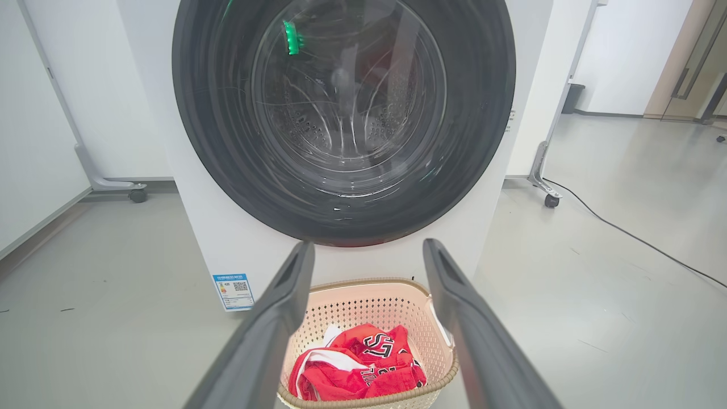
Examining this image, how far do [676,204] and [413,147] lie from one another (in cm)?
145.6

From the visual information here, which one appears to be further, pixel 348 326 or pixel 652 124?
pixel 652 124

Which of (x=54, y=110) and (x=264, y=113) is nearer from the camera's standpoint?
(x=264, y=113)

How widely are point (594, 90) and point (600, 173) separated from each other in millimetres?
2016

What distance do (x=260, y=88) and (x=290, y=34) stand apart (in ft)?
0.279

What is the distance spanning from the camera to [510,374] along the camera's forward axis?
5.9cm

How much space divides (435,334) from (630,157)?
2.069m

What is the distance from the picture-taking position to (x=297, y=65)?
0.414 m

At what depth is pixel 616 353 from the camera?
1.822 ft

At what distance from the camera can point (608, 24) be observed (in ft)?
8.125

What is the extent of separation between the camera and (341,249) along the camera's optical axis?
548mm

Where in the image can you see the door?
(483, 113)

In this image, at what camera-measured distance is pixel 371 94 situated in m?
0.451

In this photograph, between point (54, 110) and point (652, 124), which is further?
point (652, 124)

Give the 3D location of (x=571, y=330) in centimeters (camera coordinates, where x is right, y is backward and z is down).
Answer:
(45.8, -60.4, 28.7)

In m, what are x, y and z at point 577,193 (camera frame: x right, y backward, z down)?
(0.951, -1.223, -0.027)

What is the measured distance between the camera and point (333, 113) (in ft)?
1.522

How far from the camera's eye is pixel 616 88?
2.782m
